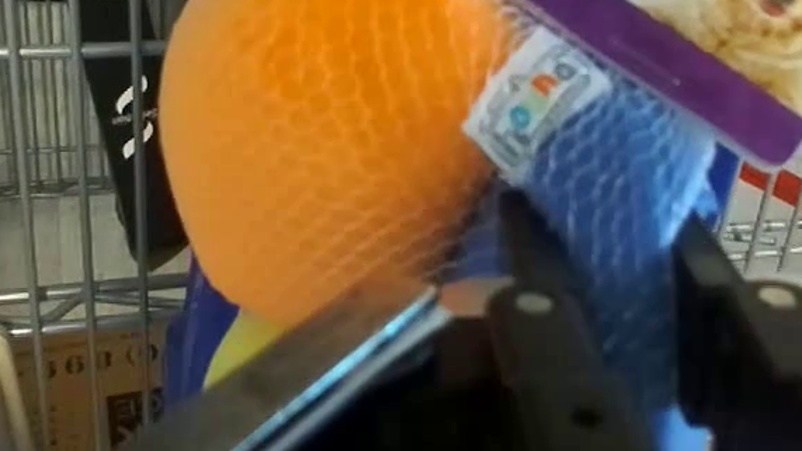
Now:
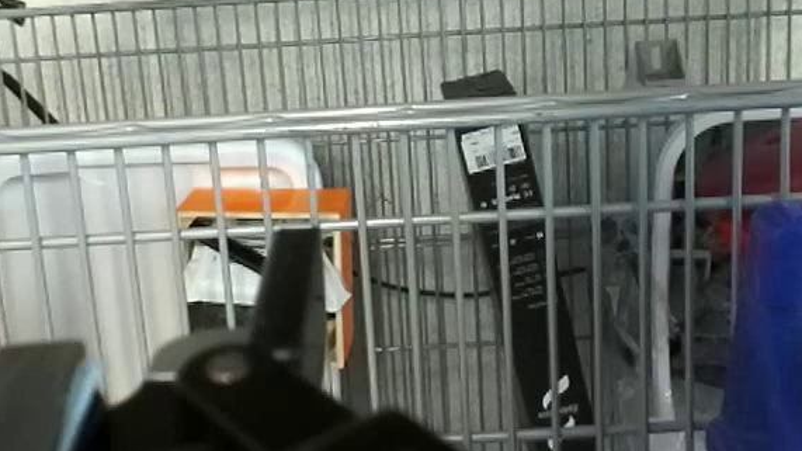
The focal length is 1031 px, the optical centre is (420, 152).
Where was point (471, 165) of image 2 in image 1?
out of view
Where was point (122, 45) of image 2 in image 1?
out of view
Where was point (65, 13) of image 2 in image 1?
out of view
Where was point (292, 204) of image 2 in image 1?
out of view
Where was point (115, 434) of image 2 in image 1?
on the gripper
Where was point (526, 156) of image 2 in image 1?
out of view
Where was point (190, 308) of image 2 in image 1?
out of view
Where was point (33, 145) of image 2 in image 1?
out of view
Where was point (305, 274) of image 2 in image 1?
on the gripper
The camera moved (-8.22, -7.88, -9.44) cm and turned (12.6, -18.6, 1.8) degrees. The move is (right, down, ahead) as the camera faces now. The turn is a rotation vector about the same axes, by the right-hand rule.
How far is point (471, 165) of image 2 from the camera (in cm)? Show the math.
In image 1: out of view, so can't triangulate
Depth by eye: about 93.8 cm
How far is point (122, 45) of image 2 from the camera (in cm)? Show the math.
In image 1: out of view, so can't triangulate
Depth by eye: about 116.0 cm
